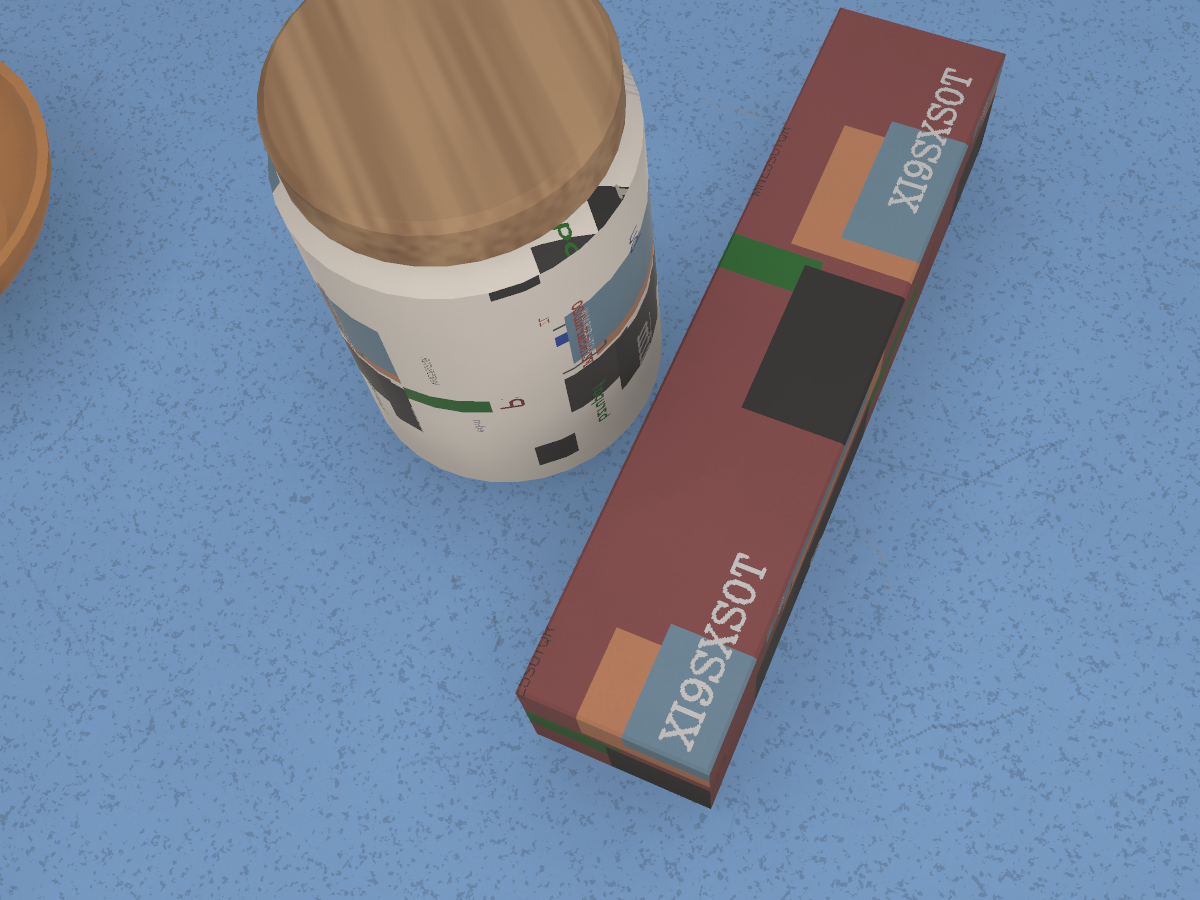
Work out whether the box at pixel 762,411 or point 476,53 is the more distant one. The box at pixel 762,411.
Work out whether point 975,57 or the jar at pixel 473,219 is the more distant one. Point 975,57.
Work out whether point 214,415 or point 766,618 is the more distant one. Point 214,415.
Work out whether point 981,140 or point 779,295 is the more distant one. Point 981,140.
